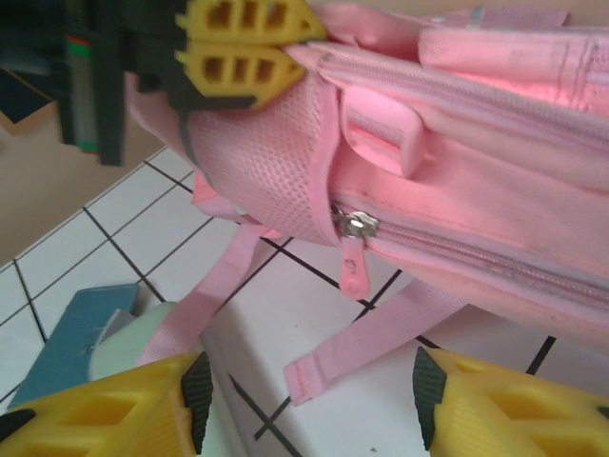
lateral correction for the loose strap at <371, 327> (inches) = right: 1.6
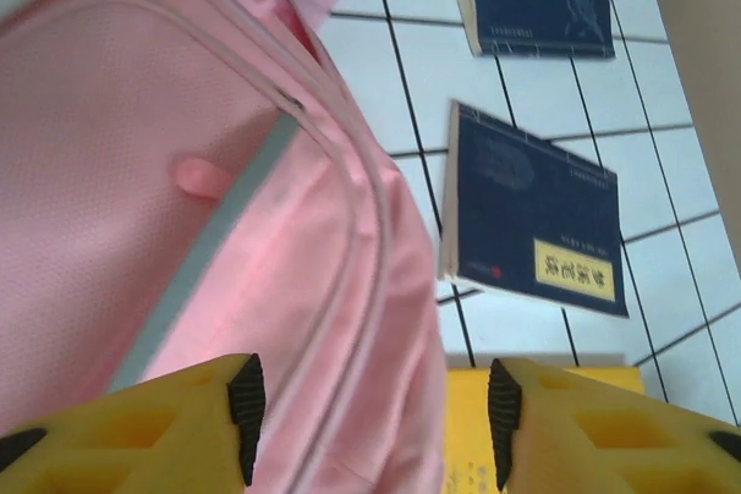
lateral correction for the bag at <126, 177> (inches) = left: 3.5
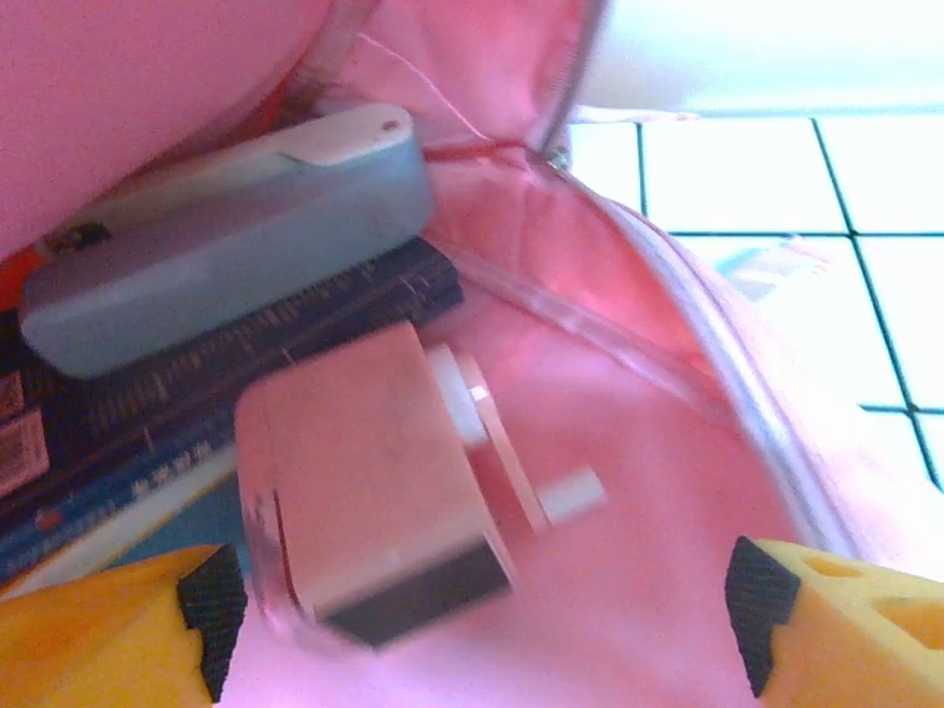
lateral correction for the small pink box at <370, 472> (inches) = left: 1.1
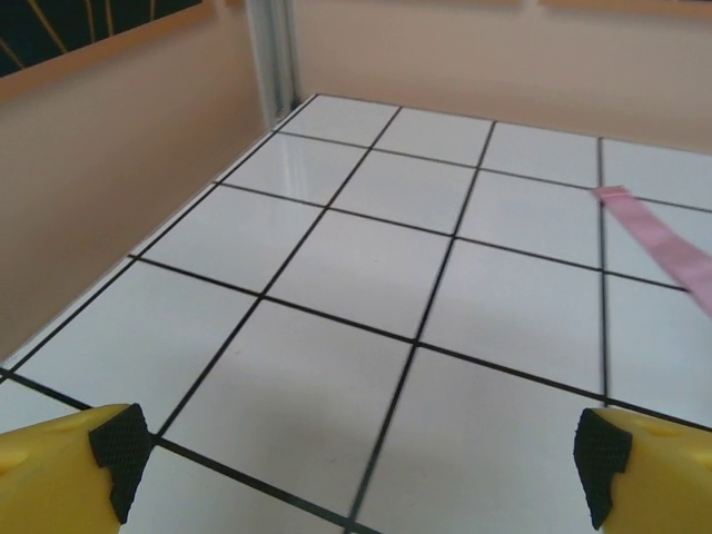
lateral correction for the pink strap at <662, 246> (inches) = right: 8.4
